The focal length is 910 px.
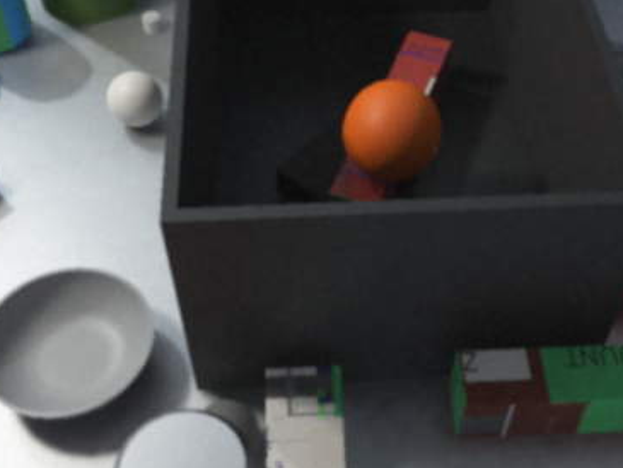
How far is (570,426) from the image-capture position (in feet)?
1.828

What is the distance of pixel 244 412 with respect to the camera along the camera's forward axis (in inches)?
21.29

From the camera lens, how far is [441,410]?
1.895 feet

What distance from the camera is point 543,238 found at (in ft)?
1.578

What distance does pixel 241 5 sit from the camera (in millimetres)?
810

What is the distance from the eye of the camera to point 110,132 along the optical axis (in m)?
0.735

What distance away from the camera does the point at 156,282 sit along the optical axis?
0.643 m

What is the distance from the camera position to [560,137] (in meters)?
0.620
